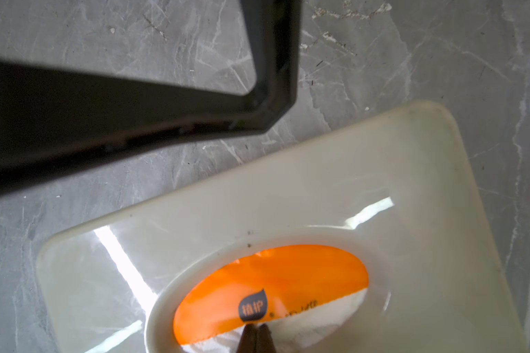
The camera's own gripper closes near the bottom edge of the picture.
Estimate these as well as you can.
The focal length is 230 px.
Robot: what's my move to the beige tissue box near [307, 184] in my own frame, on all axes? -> 2.2 cm to the right, 5.3 cm up and 2.4 cm forward from the fingertips.
